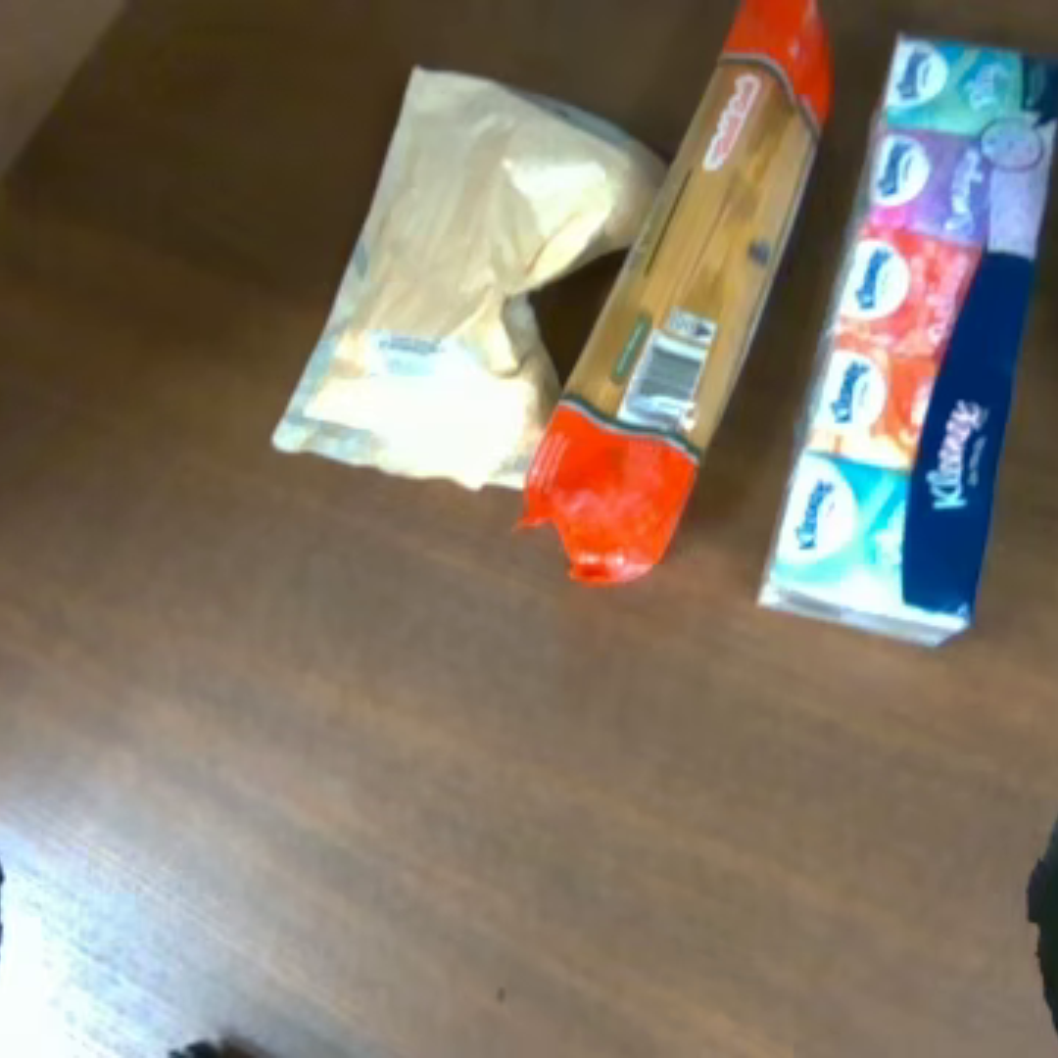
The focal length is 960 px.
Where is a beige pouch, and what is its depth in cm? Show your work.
Position in the image: (515, 189)
Opposite edges: (403, 473), (546, 100)
Apparent span = sqrt((546 - 403)^2 + (473 - 100)^2) = 399 px
True span ≈ 19.5 cm
Distance = focal length * true span / apparent span = 960 * 19.5 / 399 = 46.9 cm
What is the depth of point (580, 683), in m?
0.406
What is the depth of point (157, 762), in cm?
42.0
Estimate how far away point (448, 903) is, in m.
0.383
